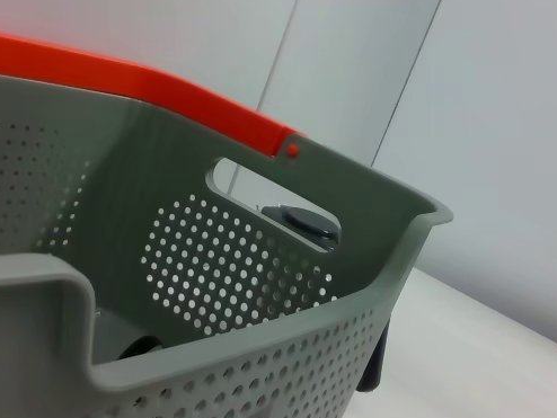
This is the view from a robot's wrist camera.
Operator: Please give distance of the surface at (12, 273) from the surface at (77, 150).
Robot: About 34.5 cm.
Operator: Which lies at a shorter distance from the camera: the surface at (12, 273) or the surface at (77, 150)?
Robot: That's the surface at (12, 273).
Operator: does the camera sit more than 120 cm from the surface at (107, 230)
(Y/N)
Robot: N
Operator: The surface at (467, 264) vs the surface at (222, 319): is the first one nearer the camera? (Y/N)
Robot: N
